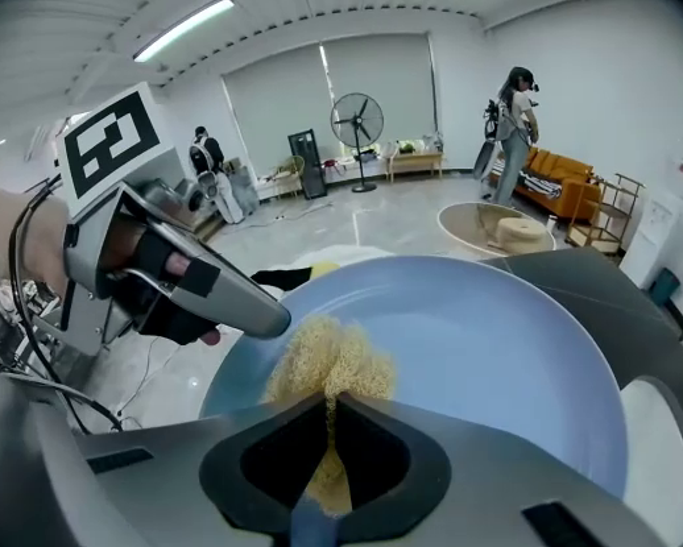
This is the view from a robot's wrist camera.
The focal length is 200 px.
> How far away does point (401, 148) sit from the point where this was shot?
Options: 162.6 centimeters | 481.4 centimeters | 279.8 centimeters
279.8 centimeters
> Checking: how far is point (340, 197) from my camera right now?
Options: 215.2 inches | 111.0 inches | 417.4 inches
111.0 inches
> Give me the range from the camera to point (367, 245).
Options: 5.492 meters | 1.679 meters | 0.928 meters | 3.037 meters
1.679 meters
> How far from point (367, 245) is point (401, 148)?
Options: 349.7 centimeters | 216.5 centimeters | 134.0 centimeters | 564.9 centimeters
216.5 centimeters
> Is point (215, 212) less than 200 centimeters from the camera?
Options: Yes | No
No
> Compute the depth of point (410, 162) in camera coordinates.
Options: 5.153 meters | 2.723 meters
2.723 meters
